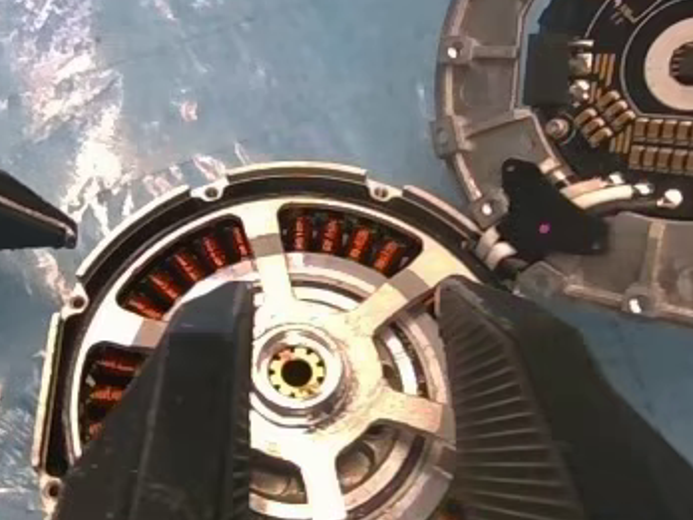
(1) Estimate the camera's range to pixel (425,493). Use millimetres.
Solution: 139
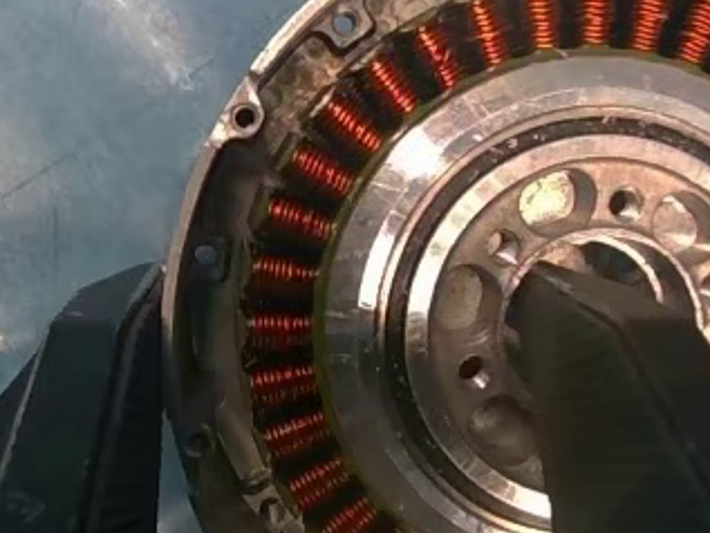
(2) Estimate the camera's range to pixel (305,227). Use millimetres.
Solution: 100
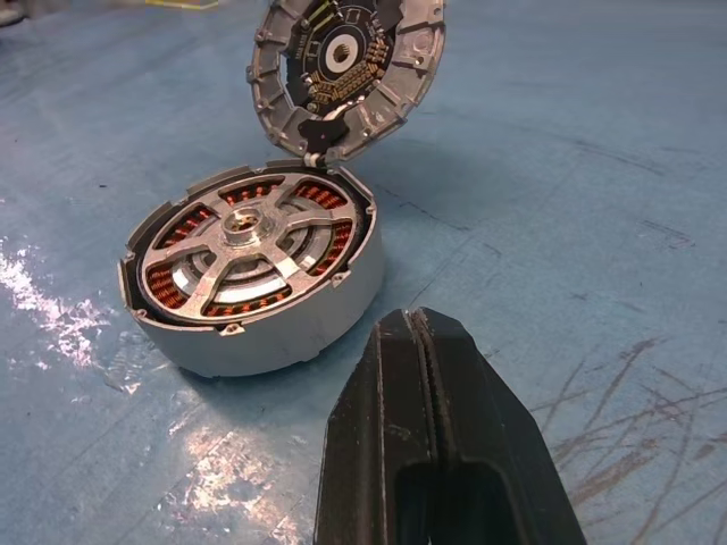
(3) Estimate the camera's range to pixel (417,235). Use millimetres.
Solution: 198
